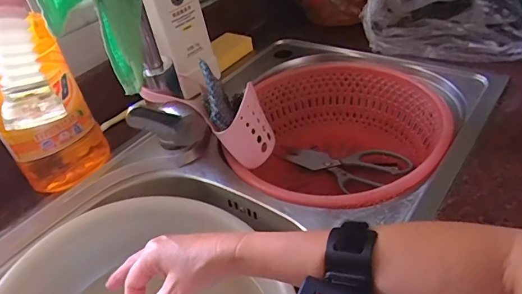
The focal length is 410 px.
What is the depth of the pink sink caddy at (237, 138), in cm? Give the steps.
Edges: (141, 87), (259, 166)
Real span across the view ≈ 17.5 cm
Apparent span = √((259 − 141)² + (166 − 87)²) = 142 px
Depth = focal length × real span ÷ apparent span = 410 × 17.5 ÷ 142 = 50.5 cm
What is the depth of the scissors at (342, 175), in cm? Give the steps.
Edges: (289, 161), (412, 162)
Real span across the view ≈ 18.9 cm
Apparent span = √((412 − 289)² + (162 − 161)²) = 123 px
Depth = focal length × real span ÷ apparent span = 410 × 18.9 ÷ 123 = 63.0 cm
